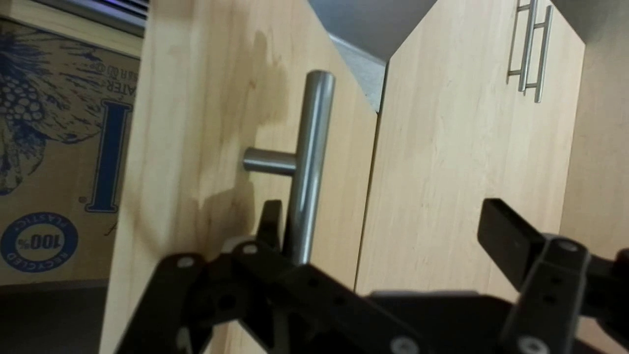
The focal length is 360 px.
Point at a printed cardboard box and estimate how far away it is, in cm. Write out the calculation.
Location: (58, 123)
Edges: (69, 39), (69, 281)
Apparent size = 281 - 39 = 242 px
Real size ≈ 17.7 cm
Depth = focal length × real size / apparent size = 360 × 17.7 / 242 = 26.3 cm
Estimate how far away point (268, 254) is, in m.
0.113
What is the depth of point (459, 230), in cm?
60.6
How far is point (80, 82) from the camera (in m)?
0.263
